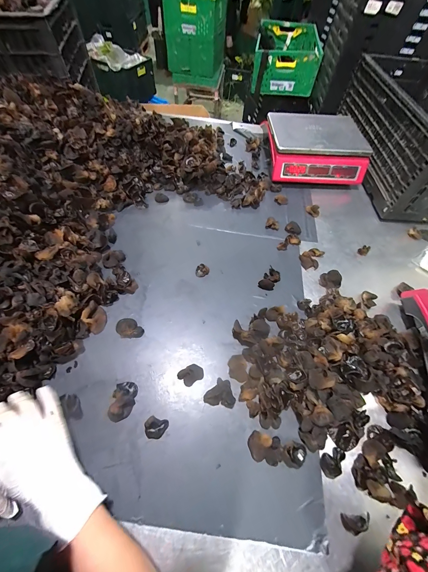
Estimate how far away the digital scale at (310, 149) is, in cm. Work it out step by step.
Edges: (269, 148), (372, 151)
Physical size ~ 36.6 cm
Apparent size = sqrt((372 - 269)**2 + (151 - 148)**2) = 103 px
Focal length ~ 240 px
Distance from the camera = focal length * physical size / apparent size = 240 * 36.6 / 103 = 85.3 cm
